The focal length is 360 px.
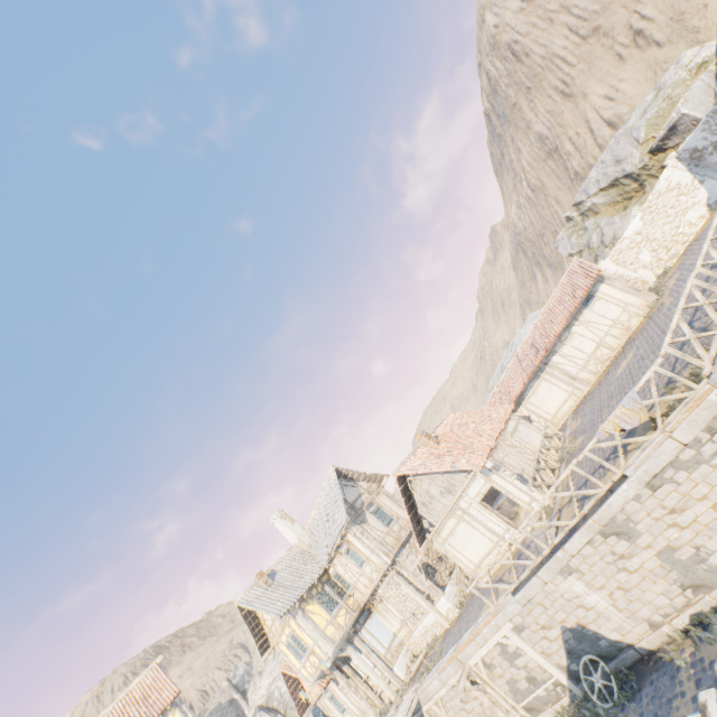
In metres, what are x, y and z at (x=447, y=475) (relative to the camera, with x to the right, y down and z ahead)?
(4.09, 5.38, 16.47)

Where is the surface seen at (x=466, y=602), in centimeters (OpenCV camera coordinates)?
(540, 1217, 1791)

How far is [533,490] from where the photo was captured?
14234mm

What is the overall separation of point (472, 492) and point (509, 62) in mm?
75335

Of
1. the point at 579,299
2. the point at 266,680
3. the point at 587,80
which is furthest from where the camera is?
the point at 266,680

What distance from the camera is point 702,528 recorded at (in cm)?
900

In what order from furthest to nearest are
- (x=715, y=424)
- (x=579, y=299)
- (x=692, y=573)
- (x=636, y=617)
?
(x=579, y=299), (x=636, y=617), (x=692, y=573), (x=715, y=424)

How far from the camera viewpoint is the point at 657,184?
1959 cm

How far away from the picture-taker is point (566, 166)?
163ft

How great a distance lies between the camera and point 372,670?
19203 millimetres

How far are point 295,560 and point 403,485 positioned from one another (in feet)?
37.5

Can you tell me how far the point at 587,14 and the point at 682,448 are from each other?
192 feet

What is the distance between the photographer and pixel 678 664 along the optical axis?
9.24 metres

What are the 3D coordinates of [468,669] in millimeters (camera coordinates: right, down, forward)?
(4199, 11829, 13641)

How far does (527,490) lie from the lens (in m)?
14.1

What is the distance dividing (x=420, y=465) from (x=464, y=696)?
29.7ft

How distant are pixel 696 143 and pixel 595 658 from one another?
2242 cm

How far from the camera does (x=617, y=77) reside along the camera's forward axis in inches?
1538

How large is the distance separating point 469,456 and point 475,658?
7397 millimetres

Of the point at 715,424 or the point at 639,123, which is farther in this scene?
the point at 639,123

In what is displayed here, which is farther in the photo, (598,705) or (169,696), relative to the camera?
(169,696)

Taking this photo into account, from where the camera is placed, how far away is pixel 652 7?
3422 centimetres

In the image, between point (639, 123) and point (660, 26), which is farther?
point (660, 26)
